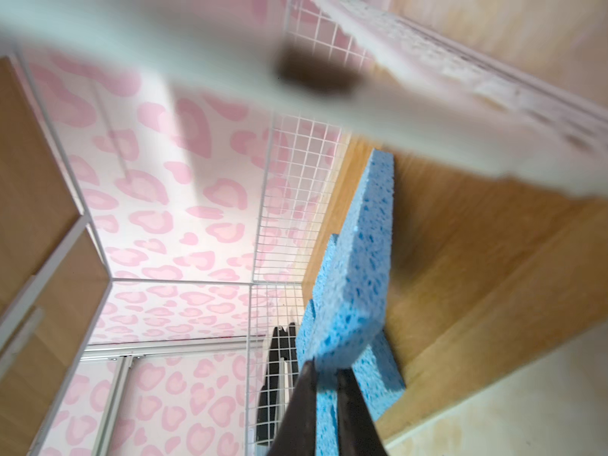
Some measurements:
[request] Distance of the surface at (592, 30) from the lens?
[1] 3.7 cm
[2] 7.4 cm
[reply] [2]
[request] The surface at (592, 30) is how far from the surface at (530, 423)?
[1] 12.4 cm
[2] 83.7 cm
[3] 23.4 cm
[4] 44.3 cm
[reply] [1]
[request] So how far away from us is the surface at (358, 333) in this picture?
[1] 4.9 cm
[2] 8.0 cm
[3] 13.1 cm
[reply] [2]
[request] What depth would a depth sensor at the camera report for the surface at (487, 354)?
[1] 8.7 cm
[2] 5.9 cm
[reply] [1]
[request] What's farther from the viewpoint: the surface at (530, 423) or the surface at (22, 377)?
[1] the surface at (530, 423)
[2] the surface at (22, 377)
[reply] [2]
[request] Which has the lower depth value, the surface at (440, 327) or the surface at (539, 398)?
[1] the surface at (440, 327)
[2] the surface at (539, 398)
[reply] [2]
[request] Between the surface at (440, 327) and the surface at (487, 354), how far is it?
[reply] 2.3 cm
